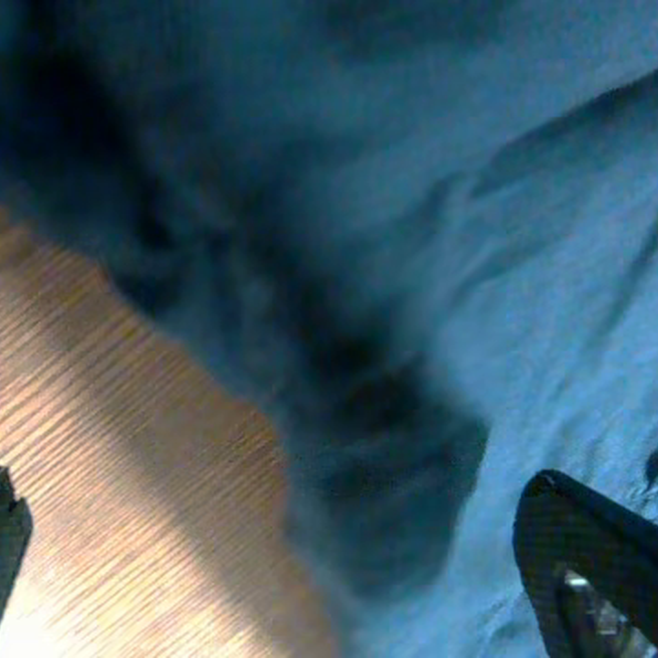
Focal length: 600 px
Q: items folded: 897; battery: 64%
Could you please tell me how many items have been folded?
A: 897 items.
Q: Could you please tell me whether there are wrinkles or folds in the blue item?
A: Yes, it has several visible folds.
Q: Please give the horizontal and the vertical move that line up the jaws with the clothes at [565, 240]. In inches, please. No need to be exact.
A: right by 3 inches, then up by 1 inch
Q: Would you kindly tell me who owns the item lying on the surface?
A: I can't tell from the photo.
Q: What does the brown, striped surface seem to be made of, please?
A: It seems to be made of wood or a wood-look material.
